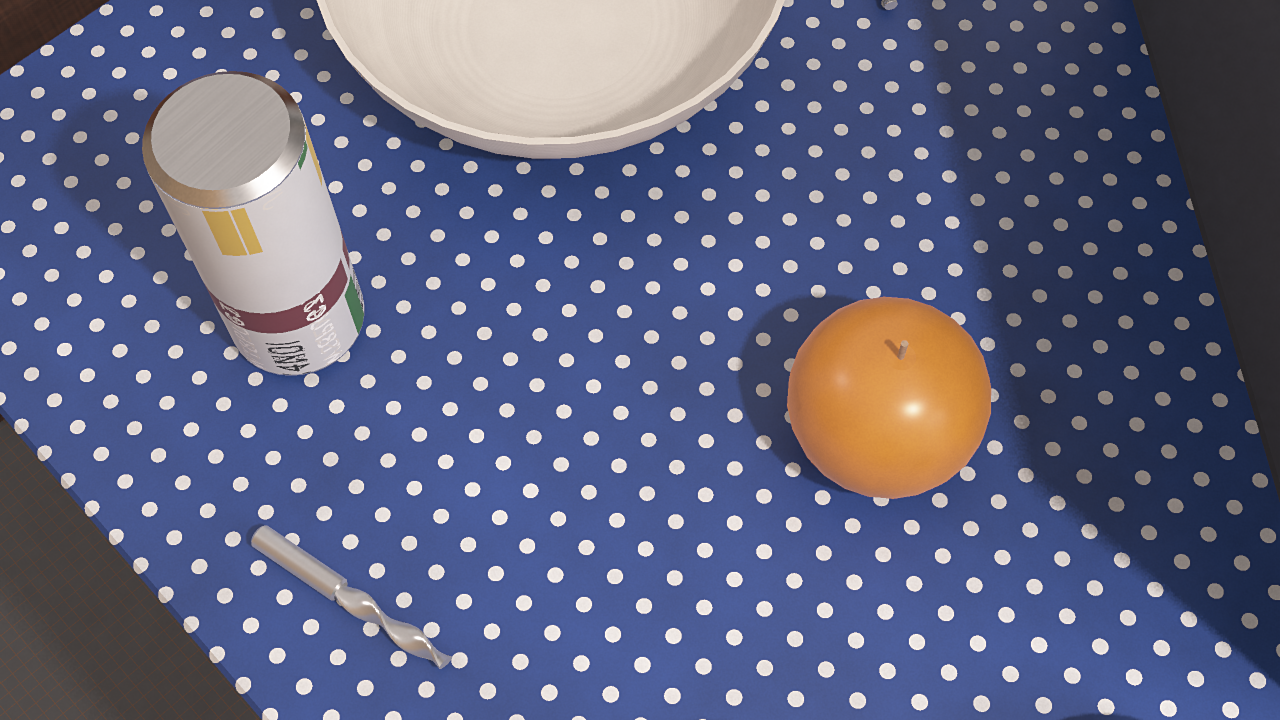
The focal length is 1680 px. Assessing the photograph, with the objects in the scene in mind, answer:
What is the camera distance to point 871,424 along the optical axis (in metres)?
0.579

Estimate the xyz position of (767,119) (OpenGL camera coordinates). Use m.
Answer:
(0.054, 0.101, -0.706)

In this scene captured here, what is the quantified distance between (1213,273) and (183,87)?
400 mm

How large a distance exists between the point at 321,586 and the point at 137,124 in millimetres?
227

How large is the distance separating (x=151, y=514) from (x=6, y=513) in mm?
912

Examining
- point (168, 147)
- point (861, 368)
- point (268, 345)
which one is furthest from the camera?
point (268, 345)

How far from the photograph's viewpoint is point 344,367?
2.156ft

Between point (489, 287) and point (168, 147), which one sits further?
point (489, 287)

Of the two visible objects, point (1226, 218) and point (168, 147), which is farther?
point (1226, 218)

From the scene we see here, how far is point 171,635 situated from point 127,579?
2.59 inches

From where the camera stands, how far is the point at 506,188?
69.2 centimetres

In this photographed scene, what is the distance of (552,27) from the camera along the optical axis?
0.723 m

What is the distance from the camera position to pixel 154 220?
687 mm

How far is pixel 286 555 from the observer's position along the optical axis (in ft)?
2.014

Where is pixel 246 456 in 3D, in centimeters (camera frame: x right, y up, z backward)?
(-15.0, -3.7, -64.1)

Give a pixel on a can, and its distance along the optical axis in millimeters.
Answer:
(256, 219), 549 millimeters

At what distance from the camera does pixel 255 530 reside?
0.628m

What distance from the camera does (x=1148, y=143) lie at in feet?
2.295
